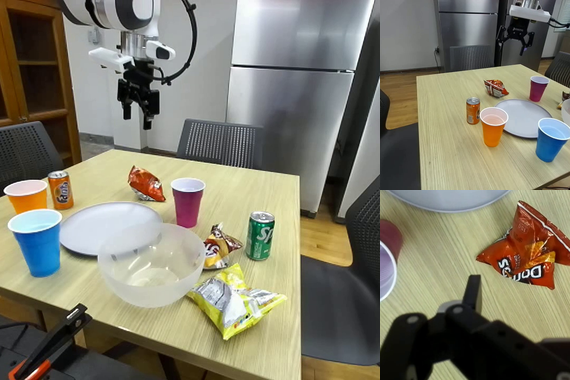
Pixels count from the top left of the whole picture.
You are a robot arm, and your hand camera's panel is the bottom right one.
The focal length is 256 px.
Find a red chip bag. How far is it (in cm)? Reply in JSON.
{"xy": [533, 253], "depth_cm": 32.1}
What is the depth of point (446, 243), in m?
0.393
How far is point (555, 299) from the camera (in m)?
0.460
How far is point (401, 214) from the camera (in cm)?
36.9
